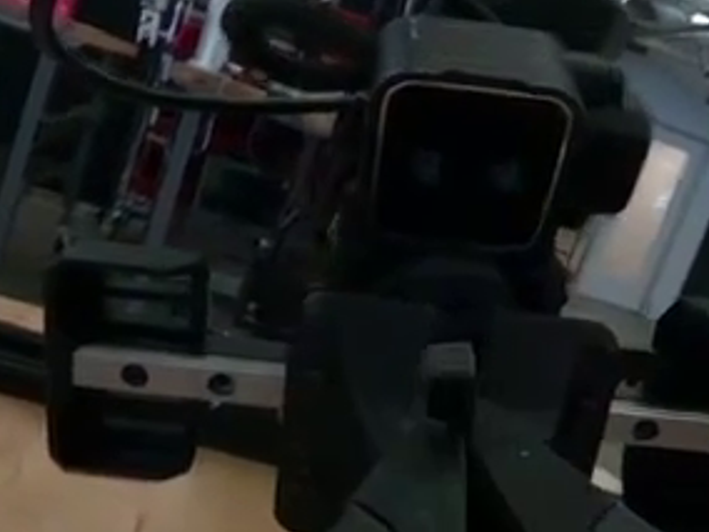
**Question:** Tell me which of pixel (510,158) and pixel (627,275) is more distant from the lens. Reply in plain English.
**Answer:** Checking pixel (510,158) against pixel (627,275), the farther from the camera turns out to be pixel (627,275).

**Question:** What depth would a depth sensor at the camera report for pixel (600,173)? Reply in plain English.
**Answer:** Relative to the camera, pixel (600,173) sits at a depth of 0.21 metres.

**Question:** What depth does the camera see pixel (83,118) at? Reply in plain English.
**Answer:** The photo places pixel (83,118) at a depth of 3.50 metres.

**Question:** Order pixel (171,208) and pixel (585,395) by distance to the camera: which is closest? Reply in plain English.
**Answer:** Of the two, pixel (171,208) and pixel (585,395), the one nearest the camera is pixel (585,395).

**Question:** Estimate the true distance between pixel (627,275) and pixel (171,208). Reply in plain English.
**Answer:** The 3D distance between pixel (627,275) and pixel (171,208) comes to 3.12 metres.

